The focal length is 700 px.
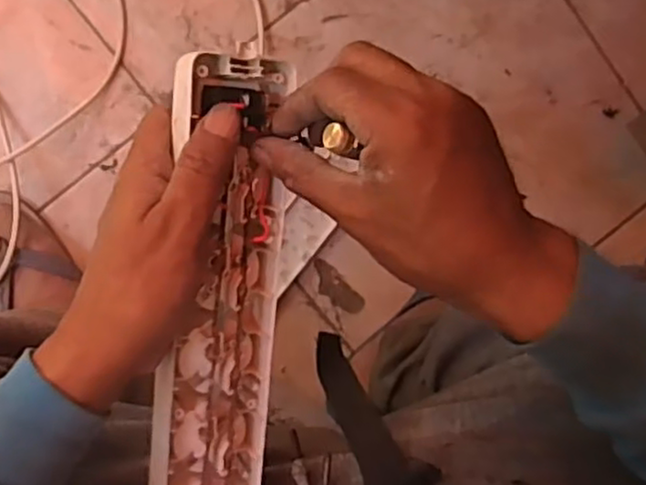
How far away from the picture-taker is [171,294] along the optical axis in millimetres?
295

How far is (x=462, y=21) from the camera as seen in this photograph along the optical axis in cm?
72.3

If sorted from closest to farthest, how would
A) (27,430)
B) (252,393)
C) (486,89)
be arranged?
(27,430)
(252,393)
(486,89)

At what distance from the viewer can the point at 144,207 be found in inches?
11.75

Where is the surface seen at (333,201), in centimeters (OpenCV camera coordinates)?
(0.4, -1.9, 31.3)

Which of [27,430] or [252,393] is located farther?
[252,393]

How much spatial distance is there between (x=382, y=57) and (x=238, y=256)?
12.0cm

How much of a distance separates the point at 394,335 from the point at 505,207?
0.389 m

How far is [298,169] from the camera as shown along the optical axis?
0.316 metres

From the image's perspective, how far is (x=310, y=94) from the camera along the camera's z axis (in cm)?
30.5

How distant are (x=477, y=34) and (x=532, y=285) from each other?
1.629ft

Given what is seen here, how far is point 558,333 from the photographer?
0.971 feet

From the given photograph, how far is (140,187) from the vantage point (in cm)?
30.7

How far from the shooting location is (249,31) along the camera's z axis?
0.675 meters

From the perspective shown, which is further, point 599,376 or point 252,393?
point 252,393

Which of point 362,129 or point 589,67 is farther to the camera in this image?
point 589,67

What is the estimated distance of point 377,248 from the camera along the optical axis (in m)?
0.310

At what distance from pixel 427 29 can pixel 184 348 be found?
0.483 m

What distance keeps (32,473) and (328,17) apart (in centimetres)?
53.5

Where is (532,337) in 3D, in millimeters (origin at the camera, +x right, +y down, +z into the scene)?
(85, 38, 301)

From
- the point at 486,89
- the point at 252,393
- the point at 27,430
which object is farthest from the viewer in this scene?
the point at 486,89

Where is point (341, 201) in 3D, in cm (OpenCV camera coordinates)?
(0.8, -1.8, 31.0)

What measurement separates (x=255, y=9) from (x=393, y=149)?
1.456ft
